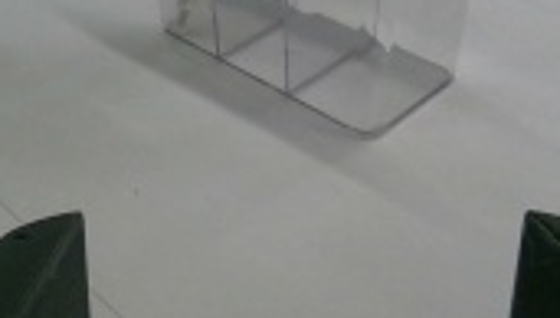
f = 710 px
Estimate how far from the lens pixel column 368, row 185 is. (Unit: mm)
252mm
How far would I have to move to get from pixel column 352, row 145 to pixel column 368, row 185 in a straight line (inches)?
0.9in
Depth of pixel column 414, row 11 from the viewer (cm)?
24.8cm
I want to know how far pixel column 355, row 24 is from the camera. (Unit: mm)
244mm
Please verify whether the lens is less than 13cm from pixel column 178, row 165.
no
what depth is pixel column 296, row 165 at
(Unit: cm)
26.1cm
